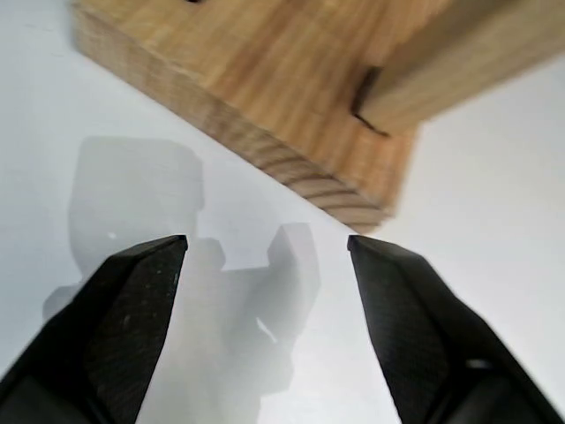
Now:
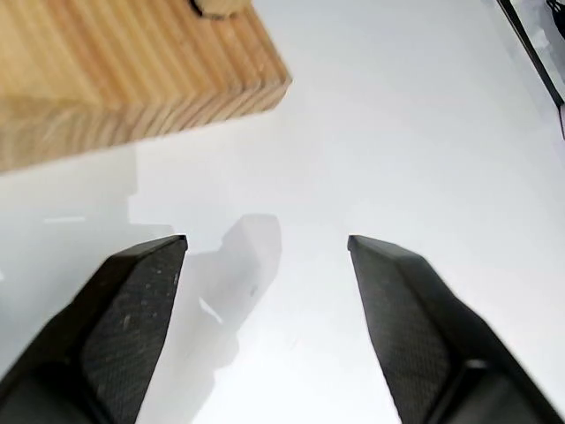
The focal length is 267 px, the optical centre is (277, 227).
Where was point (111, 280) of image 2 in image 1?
on the gripper
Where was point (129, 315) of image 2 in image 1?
on the gripper
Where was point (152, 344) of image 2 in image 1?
on the gripper
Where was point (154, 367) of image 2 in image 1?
on the gripper
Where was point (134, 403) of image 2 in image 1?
on the gripper
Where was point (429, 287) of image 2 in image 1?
on the gripper
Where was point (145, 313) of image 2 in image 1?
on the gripper
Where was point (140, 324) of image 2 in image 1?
on the gripper
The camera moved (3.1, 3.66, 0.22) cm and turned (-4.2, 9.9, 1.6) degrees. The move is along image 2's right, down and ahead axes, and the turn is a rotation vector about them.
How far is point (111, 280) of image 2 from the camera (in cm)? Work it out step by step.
In image 1: it moves with the camera, so can't triangulate
Estimated depth ≈ 6.4 cm
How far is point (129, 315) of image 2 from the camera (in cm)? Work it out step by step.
In image 1: it moves with the camera, so can't triangulate
Estimated depth ≈ 6.5 cm
